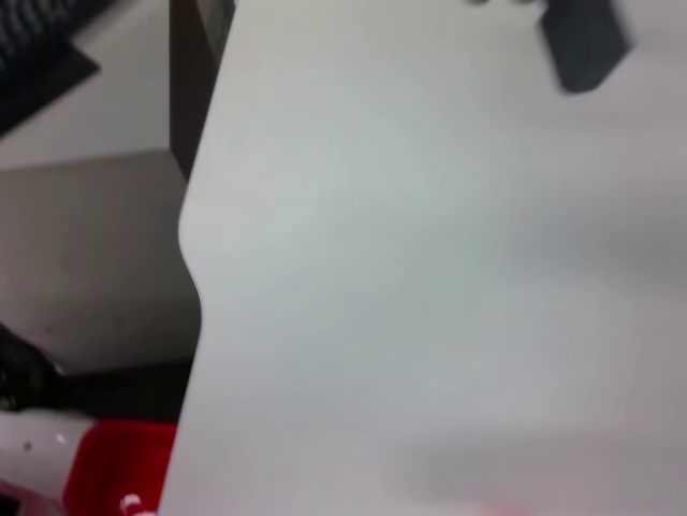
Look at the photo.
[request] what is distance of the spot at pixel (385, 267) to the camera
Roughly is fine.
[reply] 31 centimeters
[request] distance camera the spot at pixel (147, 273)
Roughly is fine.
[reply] 81 centimeters
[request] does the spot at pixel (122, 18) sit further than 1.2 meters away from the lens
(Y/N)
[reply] N
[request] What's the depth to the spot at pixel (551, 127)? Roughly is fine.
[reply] 34 centimeters
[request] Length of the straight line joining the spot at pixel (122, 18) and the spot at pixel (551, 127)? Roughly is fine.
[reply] 56 centimeters
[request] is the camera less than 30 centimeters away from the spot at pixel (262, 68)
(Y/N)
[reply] N
